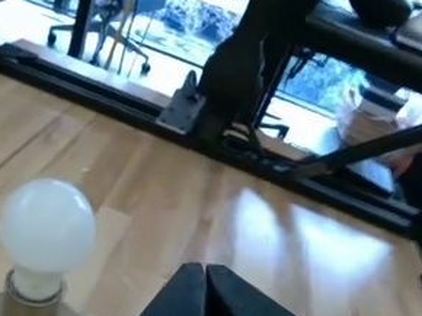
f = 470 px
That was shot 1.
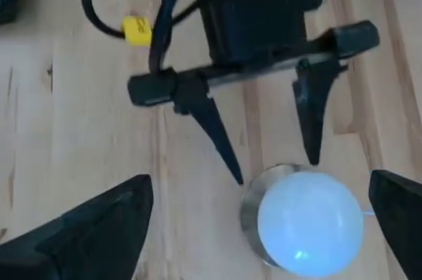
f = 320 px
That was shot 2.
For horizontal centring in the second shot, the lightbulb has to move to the left.
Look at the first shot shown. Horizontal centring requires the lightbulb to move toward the right.
